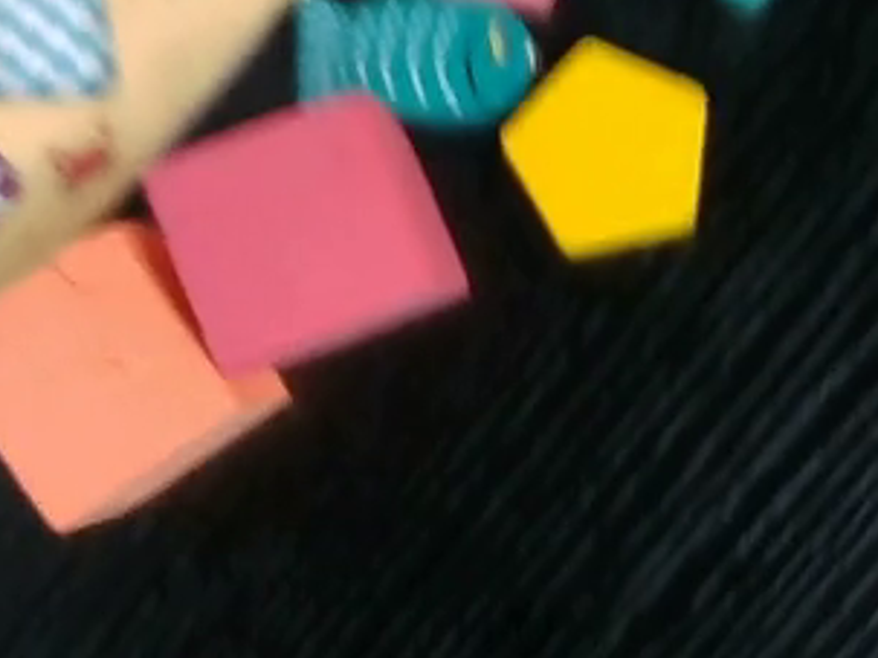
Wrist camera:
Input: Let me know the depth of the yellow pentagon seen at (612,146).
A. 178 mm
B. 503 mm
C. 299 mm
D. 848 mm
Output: C.
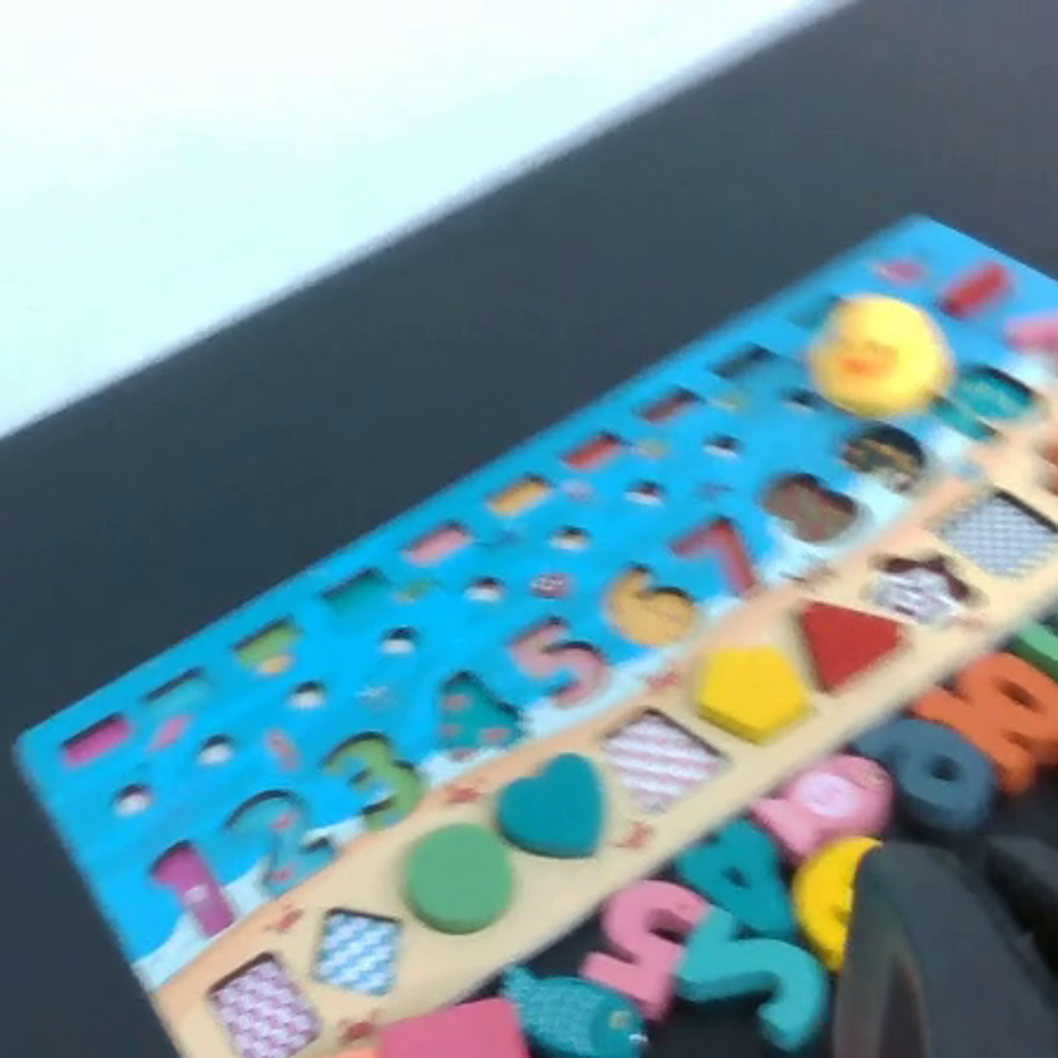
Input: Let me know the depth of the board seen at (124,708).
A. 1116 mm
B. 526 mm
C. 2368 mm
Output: B.
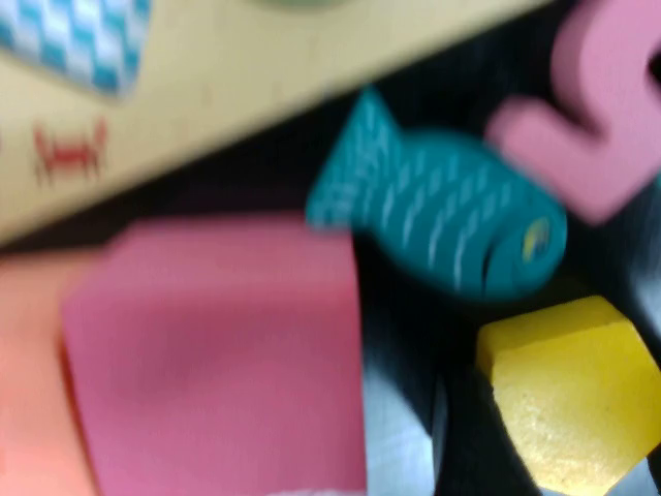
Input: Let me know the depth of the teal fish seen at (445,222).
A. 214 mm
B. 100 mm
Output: B.
